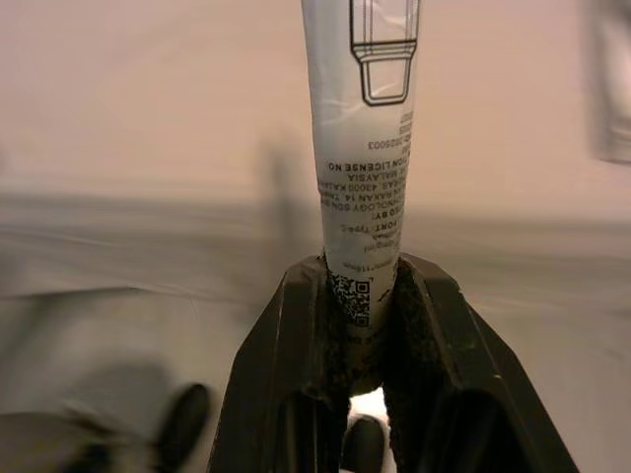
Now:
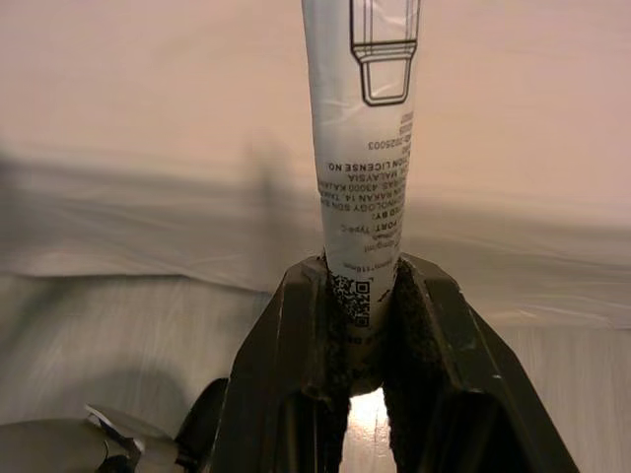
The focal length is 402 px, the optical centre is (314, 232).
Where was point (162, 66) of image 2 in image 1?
[72, 83]
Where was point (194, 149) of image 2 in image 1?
[104, 164]
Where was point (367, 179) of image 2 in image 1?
moved
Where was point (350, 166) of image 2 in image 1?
moved
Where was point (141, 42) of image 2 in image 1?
[52, 60]
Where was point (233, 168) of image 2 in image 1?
[142, 181]
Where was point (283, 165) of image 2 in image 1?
[192, 175]
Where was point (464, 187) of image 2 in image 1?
hidden
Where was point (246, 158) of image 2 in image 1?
[156, 170]
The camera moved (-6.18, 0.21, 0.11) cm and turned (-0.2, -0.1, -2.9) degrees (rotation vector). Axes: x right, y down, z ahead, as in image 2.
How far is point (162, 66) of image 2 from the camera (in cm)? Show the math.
Same point in image 1: (72, 83)
Lens distortion: small
Without the rotation = (72, 83) rotated by (0.2, 0.1, 2.9) degrees = (81, 70)
Disparity in x = 81 − 162 = -81 px
Pixels from centre = 81 − 314 = -233 px
Depth = (focal length × move right − pixels from centre × move ahead) / disparity = (402 × (-6.18) − (-233) × 0.11) / (-81) = (-2484.36 − (-25.63)) / (-81) = -2458.73 / (-81) = 30.4 cm
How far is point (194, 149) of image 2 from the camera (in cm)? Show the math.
Same point in image 1: (104, 164)
Lens distortion: small
Without the rotation = (104, 164) rotated by (0.2, 0.1, 2.9) degrees = (108, 152)
Disparity in x = 108 − 194 = -86 px
Pixels from centre = 108 − 314 = -206 px
Depth = (focal length × move right − pixels from centre × move ahead) / disparity = (402 × (-6.18) − (-206) × 0.11) / (-86) = (-2484.36 − (-22.66)) / (-86) = -2461.7 / (-86) = 28.6 cm
